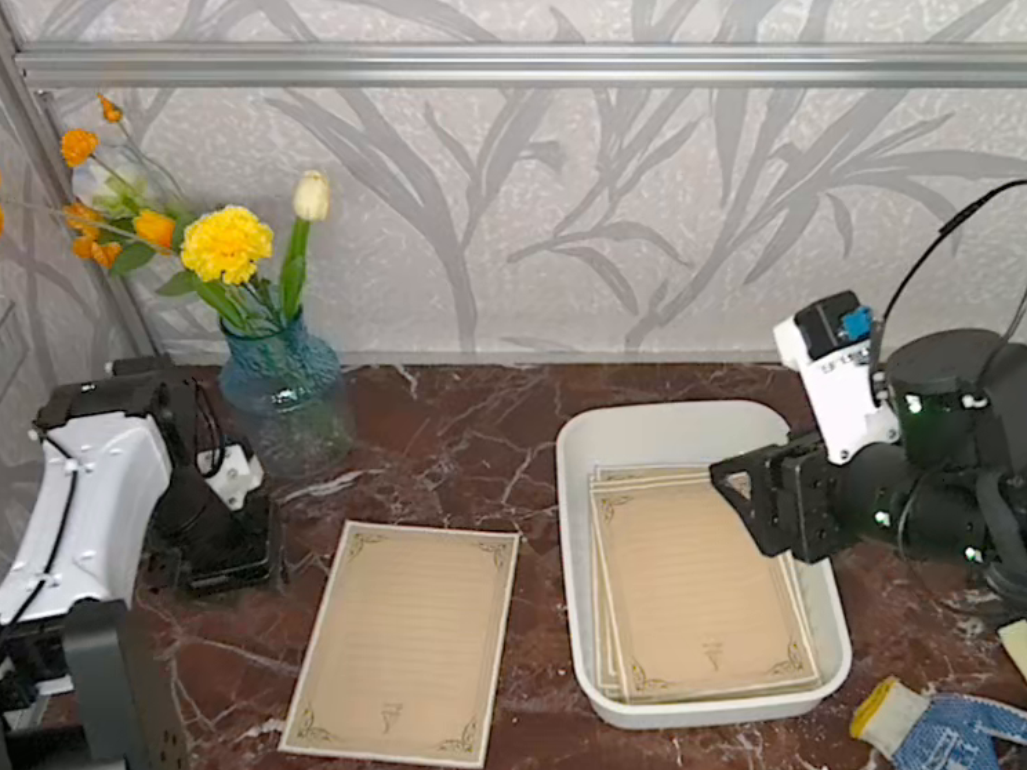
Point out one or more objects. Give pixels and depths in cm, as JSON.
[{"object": "yellow orange flower bouquet", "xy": [119, 210], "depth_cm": 102.0}, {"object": "blue dotted work glove", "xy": [947, 751], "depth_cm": 91.6}, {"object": "blue glass vase", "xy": [287, 393], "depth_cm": 104.5}]
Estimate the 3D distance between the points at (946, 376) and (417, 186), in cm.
75.6
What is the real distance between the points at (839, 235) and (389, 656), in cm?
66.9
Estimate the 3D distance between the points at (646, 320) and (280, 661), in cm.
57.2
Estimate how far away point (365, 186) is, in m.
1.089
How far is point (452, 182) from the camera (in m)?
1.083
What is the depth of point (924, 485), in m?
0.535
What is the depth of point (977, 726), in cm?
92.5
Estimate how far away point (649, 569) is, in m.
1.041
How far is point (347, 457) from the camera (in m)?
1.144
